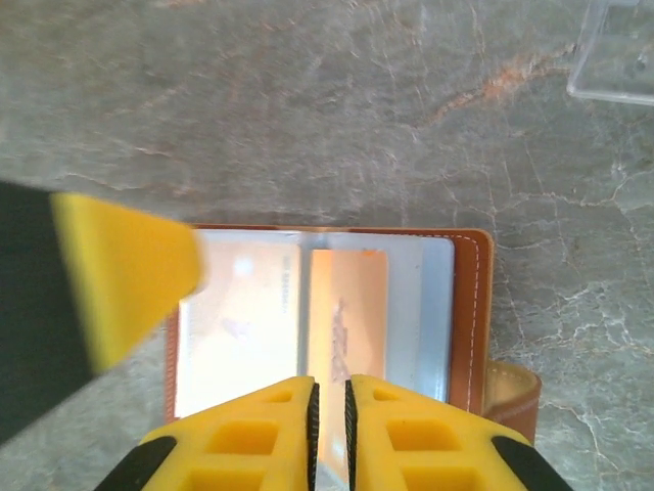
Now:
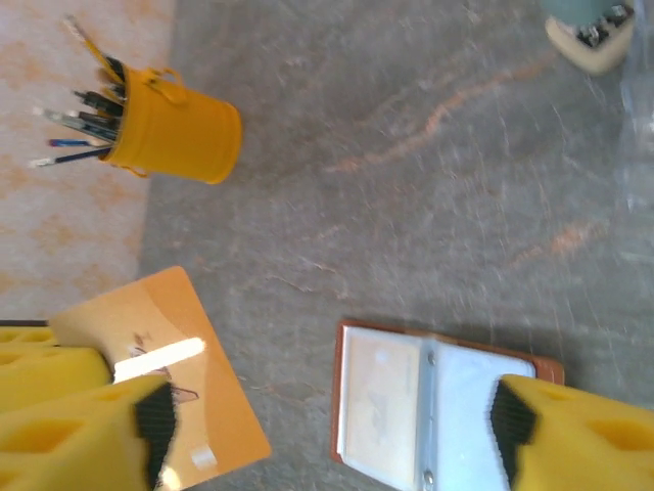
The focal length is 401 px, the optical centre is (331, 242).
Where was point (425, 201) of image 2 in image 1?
[310, 40]
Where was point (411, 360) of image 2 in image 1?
[288, 262]
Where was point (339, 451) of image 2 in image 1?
[178, 413]
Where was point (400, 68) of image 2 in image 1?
out of view
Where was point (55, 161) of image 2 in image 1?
out of view
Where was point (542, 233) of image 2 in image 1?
[472, 74]
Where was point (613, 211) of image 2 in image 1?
[565, 38]
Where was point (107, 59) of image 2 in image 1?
out of view
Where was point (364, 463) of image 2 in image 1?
hidden
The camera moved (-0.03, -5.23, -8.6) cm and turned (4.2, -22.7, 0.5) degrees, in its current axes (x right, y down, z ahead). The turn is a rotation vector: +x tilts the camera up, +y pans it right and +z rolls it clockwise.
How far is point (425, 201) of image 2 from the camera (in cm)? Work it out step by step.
Same point in image 1: (310, 40)
Lens distortion: small
Corrected for the turn = (310, 40) rotated by (-4.2, 22.7, -0.5) degrees = (471, 65)
Disparity in y = 65 - 201 = -136 px
Pixels from centre = 65 - 242 = -177 px
Depth = (focal length * move down - pixels from centre * move ahead) / disparity = (401 * (-5.23) - (-177) * (-8.6)) / (-136) = (-2097.23 - 1522.2) / (-136) = -3619.43 / (-136) = 26.6 cm
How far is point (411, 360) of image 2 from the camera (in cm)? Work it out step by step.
Same point in image 1: (288, 262)
Lens distortion: small
Corrected for the turn = (288, 262) rotated by (-4.2, 22.7, -0.5) degrees = (451, 293)
Disparity in y = 293 - 360 = -67 px
Pixels from centre = 293 - 242 = 51 px
Depth = (focal length * move down - pixels from centre * move ahead) / disparity = (401 * (-5.23) - 51 * (-8.6)) / (-67) = (-2097.23 - (-438.6)) / (-67) = -1658.63 / (-67) = 24.8 cm
